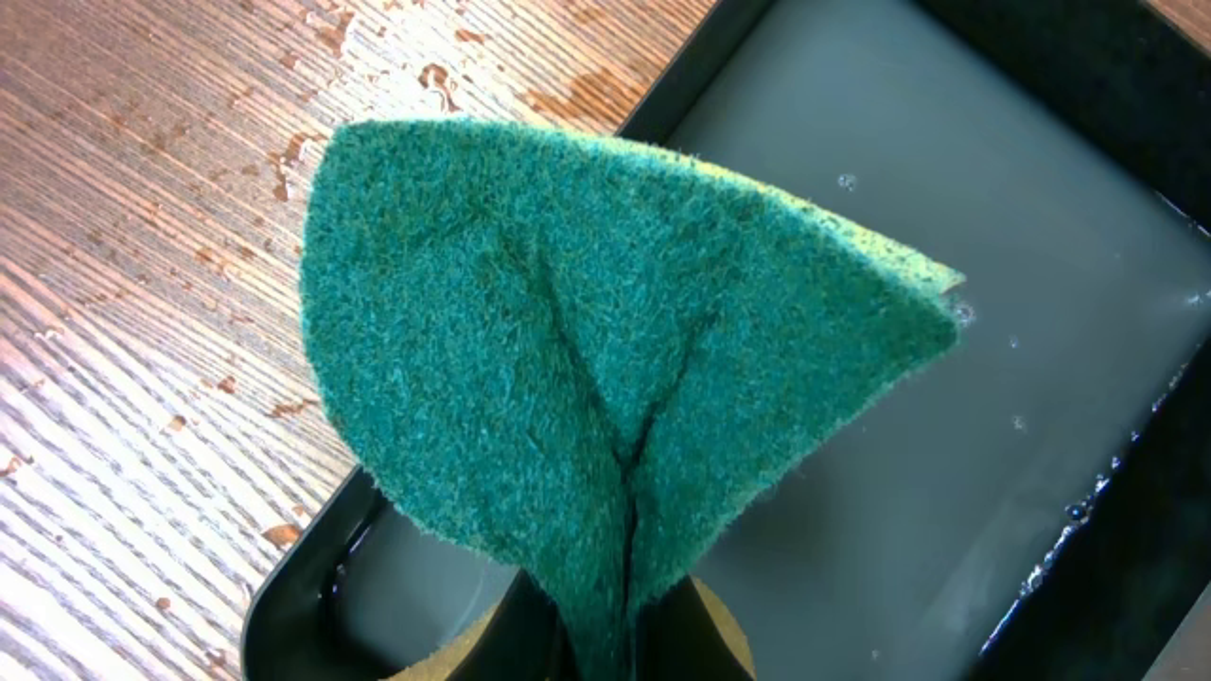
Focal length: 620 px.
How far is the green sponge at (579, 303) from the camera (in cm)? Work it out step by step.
Actual size ≈ 5.3 cm
Endpoints: (389, 496), (714, 168)
Size in pixels = √((714 − 389)² + (496 − 168)²) = 462 px
Depth = focal length × actual size / size in pixels = 620 × 5.3 / 462 = 7.1 cm
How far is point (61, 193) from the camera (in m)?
0.182
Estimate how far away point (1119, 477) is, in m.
0.188
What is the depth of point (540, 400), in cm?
7.2
